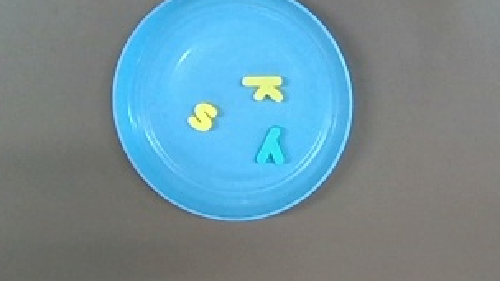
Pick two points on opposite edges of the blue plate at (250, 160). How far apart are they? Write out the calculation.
True size: about 19.6 cm
Edge pixels: (114, 101), (351, 101)
Size in pixels = 351 - 114 = 237 px
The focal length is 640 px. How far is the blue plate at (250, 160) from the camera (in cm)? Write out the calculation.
Depth = focal length * true size / size in pixels = 640 * 19.6 / 237 = 52.9 cm
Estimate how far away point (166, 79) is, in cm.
54.0
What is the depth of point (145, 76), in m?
0.534
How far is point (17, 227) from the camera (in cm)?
57.1
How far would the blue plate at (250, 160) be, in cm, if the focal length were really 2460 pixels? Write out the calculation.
Depth = focal length * true size / size in pixels = 2460 * 19.6 / 237 = 203.4 cm
